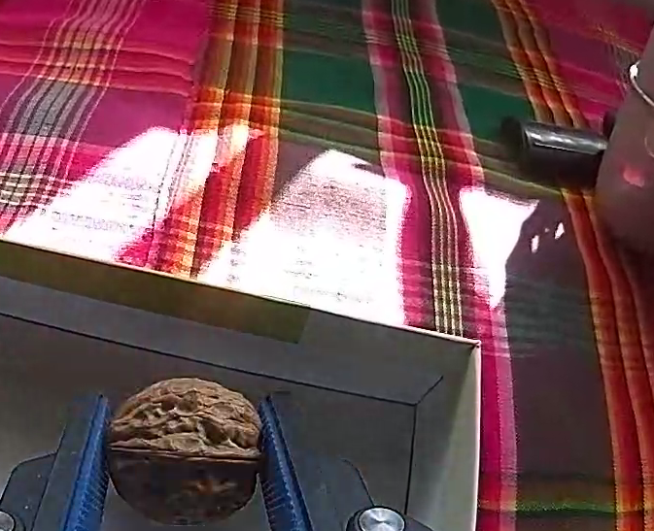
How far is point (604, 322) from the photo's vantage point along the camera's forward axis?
185 mm

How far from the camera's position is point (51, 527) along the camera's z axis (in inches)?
2.68

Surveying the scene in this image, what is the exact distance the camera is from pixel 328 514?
0.080 meters

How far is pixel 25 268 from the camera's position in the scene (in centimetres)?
11.8

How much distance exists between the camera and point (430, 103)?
0.754ft

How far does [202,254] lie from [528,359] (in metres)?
0.101

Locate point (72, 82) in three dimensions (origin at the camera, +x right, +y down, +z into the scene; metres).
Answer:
(-0.090, -0.067, 0.196)

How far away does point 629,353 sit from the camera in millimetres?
181

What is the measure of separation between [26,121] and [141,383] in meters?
0.103

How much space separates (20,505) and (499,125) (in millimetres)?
216

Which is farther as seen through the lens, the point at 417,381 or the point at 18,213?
the point at 18,213

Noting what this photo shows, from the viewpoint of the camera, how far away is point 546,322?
180 millimetres

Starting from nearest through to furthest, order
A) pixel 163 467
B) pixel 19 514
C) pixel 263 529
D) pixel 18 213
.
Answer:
pixel 19 514 → pixel 163 467 → pixel 263 529 → pixel 18 213

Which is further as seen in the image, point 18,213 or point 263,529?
point 18,213

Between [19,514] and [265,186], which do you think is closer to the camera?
[19,514]

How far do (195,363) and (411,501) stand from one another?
62 mm

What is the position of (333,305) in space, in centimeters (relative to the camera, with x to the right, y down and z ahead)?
(0.2, 1.1, 16.6)

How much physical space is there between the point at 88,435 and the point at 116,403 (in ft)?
0.135

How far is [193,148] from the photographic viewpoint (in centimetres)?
18.6

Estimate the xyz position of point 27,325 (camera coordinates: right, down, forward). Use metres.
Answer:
(-0.074, 0.016, 0.136)

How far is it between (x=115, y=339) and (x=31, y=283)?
0.083 ft

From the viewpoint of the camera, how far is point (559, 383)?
16.8cm

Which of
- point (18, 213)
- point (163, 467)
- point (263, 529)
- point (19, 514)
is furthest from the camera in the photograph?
point (18, 213)
